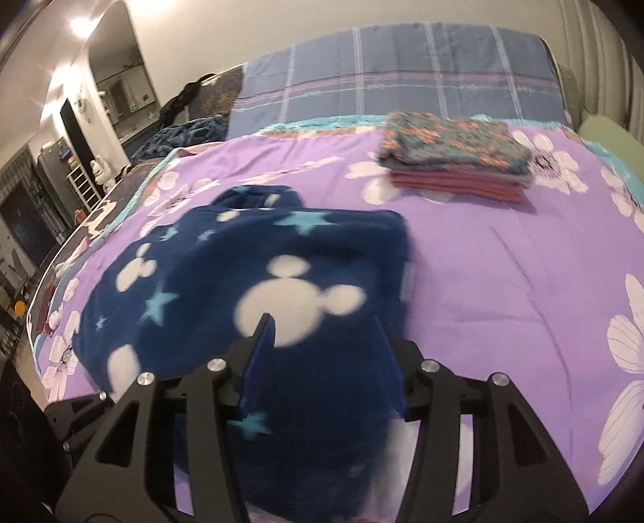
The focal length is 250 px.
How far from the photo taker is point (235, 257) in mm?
222

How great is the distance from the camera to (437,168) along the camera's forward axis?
279 mm

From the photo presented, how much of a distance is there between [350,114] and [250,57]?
806mm

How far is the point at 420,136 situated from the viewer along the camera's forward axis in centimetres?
30.4

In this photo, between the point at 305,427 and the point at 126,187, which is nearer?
the point at 305,427

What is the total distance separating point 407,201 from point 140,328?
0.33 m

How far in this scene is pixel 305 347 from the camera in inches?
6.21

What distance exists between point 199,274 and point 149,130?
3566 millimetres

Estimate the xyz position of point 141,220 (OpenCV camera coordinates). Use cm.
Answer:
(-53.8, -10.7, 58.8)

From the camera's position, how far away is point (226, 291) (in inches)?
7.79

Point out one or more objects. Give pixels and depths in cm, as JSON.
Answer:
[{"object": "purple flowered bedspread", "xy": [502, 262], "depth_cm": 19.6}, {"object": "blue plaid pillow", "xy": [402, 68], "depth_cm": 72.0}, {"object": "navy fleece garment", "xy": [262, 281], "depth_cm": 20.0}]

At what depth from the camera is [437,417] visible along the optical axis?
0.172 ft

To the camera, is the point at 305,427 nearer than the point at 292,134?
Yes

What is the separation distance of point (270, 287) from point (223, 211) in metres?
0.18

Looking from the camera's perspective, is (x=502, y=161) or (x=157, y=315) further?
(x=502, y=161)

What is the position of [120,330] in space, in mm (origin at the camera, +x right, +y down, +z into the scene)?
(-214, 78, 189)

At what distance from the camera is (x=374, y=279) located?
0.19m

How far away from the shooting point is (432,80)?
700mm
